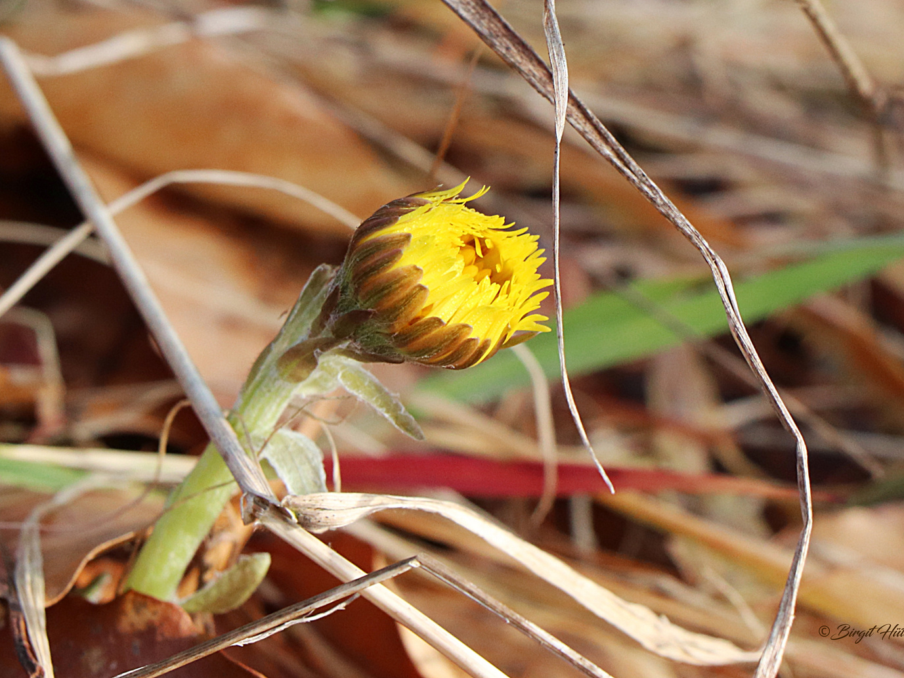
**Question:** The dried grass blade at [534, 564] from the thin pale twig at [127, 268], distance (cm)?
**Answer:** 4.6

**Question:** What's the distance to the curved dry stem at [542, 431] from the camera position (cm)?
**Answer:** 11.6

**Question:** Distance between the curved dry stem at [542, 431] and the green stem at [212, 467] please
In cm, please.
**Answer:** 3.8

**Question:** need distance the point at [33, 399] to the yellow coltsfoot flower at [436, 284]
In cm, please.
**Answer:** 6.5

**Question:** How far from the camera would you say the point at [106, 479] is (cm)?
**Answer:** 10.6

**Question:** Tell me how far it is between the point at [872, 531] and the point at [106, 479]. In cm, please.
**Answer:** 8.7

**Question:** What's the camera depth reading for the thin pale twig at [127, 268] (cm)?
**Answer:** 10.7

